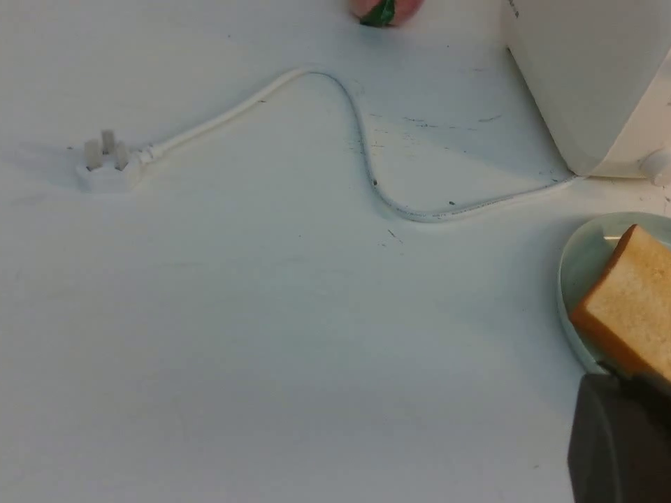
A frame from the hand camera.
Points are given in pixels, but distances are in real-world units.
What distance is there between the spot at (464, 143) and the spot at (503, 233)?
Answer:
97 mm
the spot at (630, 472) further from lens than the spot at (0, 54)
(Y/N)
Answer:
N
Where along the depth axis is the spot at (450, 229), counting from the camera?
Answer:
454 mm
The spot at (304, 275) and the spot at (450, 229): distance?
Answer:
120 mm
